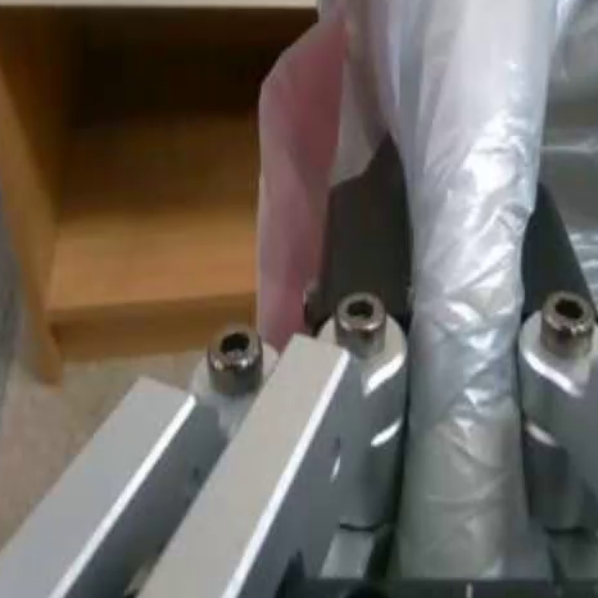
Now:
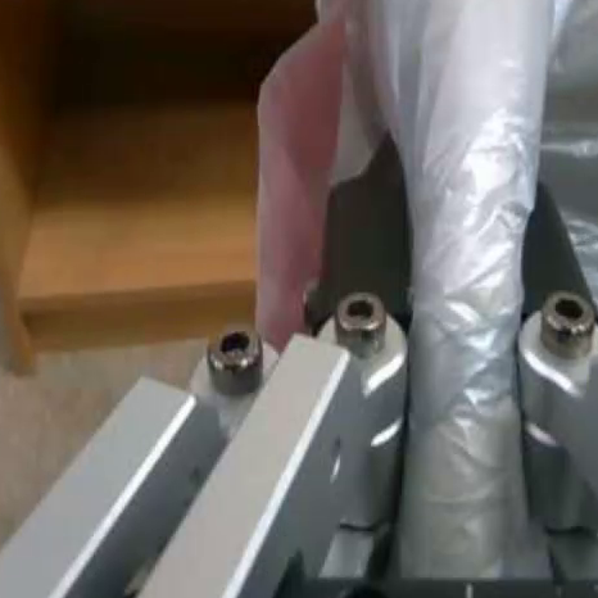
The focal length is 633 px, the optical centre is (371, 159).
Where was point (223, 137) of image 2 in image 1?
[242, 149]
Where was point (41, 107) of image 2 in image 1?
[65, 121]
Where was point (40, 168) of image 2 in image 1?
[64, 181]
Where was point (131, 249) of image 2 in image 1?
[154, 260]
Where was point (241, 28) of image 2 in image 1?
[257, 40]
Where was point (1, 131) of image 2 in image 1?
[30, 147]
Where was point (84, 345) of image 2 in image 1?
[108, 354]
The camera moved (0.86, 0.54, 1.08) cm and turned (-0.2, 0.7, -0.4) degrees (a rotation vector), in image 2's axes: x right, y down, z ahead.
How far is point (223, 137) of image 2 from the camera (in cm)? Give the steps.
Match in image 1: (242, 149)
Lens distortion: small
With the camera's turn undone = (242, 149) rotated by (0.2, -0.7, 0.4) degrees = (234, 146)
Shift in x = 234 - 223 = 11 px
Pixels from centre = 234 - 371 = -137 px
Depth = (focal length * move right - pixels from centre * move ahead) / shift = (633 * 0.86 - (-137) * 1.08) / 11 = (544.38 - (-147.96)) / 11 = 692.34 / 11 = 62.9 cm
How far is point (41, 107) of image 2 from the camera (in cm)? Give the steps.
Match in image 1: (65, 121)
Lens distortion: small, but non-square pixels can throw off triangulation
Estimated depth ~ 57.6 cm
